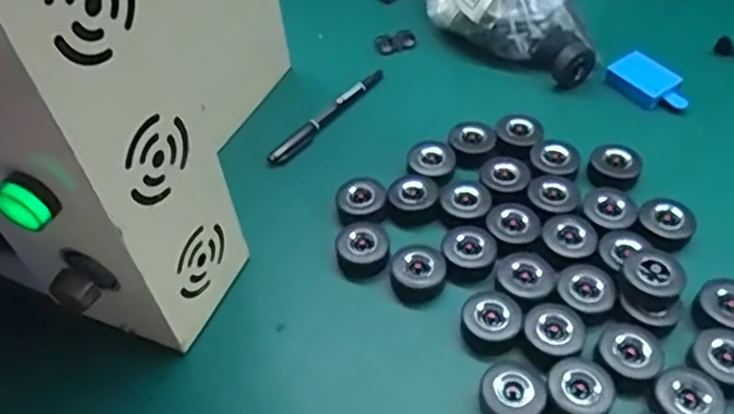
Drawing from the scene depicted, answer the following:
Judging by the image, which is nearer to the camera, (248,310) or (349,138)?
(248,310)

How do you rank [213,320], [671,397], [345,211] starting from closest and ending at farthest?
[671,397], [213,320], [345,211]

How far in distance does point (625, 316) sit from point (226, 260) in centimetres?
25.8

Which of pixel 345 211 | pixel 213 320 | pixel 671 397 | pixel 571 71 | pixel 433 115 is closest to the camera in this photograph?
pixel 671 397

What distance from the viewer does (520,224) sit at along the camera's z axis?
0.450 m

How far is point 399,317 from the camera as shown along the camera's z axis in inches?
16.90

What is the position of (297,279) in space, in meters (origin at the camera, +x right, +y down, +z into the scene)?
(-0.047, 0.049, 0.435)

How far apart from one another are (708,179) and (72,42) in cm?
48.7

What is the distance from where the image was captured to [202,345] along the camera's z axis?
0.415 m

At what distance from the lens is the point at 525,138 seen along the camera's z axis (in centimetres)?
50.3

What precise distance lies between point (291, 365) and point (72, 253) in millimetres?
149

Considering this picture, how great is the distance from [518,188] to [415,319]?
0.127m

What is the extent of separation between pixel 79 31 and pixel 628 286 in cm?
34.6

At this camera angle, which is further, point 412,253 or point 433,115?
point 433,115

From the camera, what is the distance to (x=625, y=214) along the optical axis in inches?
17.72

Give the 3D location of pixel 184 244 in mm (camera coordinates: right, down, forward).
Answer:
(-107, 22, 374)

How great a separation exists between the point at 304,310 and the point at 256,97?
8.42 inches

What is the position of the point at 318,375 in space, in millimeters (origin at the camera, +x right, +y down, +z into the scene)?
(-31, 107, 409)

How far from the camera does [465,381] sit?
0.398 metres

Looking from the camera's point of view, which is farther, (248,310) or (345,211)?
(345,211)

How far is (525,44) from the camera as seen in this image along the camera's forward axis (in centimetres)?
56.7

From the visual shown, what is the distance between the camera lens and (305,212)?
1.560 feet

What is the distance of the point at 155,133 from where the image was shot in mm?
321
